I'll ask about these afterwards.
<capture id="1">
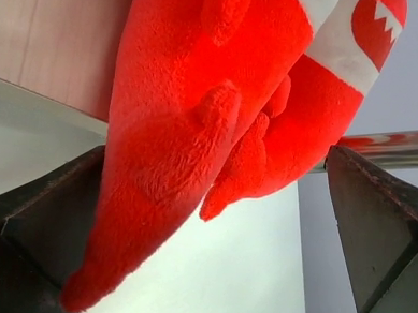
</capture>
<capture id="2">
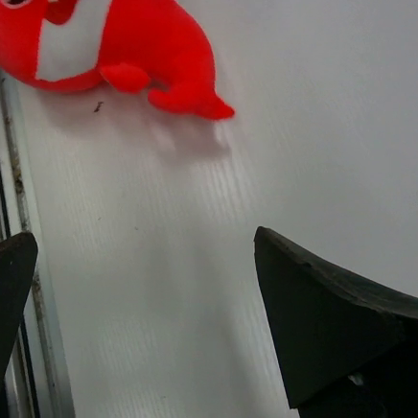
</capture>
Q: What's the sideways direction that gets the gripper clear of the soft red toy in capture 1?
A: Left
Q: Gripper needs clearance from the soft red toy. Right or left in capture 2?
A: Right
